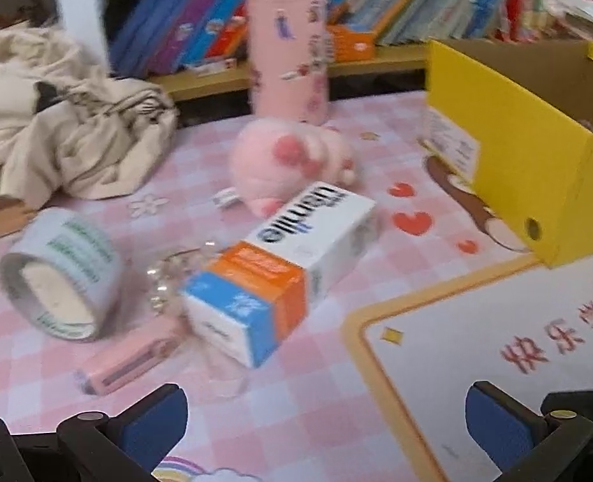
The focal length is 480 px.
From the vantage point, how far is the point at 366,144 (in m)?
0.493

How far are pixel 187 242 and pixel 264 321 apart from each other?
0.138 meters

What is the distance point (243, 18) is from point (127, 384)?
483 mm

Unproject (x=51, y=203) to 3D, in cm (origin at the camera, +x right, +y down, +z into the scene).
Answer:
(-25.0, -4.2, 44.0)

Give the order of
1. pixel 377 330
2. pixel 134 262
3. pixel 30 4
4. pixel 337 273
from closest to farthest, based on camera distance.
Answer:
pixel 377 330, pixel 337 273, pixel 134 262, pixel 30 4

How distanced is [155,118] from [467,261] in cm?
34.9

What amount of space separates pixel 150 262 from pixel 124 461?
0.300 metres

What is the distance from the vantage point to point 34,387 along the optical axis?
0.272m

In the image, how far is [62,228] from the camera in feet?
0.890

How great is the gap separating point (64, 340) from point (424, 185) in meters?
0.332

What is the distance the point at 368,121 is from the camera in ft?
1.758

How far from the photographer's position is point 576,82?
48.8cm

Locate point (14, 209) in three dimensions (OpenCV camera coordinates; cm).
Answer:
(-25.8, -3.3, 38.1)

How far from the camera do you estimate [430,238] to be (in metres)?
0.368

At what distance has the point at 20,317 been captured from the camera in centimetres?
32.2

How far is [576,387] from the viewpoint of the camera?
0.819 ft

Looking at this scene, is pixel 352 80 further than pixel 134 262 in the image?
Yes

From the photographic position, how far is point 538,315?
29.8cm

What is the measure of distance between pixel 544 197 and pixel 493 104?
8.9 cm

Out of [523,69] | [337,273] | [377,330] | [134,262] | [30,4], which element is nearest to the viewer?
[377,330]

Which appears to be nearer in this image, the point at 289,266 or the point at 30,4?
the point at 289,266

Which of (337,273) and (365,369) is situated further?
(337,273)

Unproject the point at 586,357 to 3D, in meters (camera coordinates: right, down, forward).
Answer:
(0.191, 0.075, 0.266)
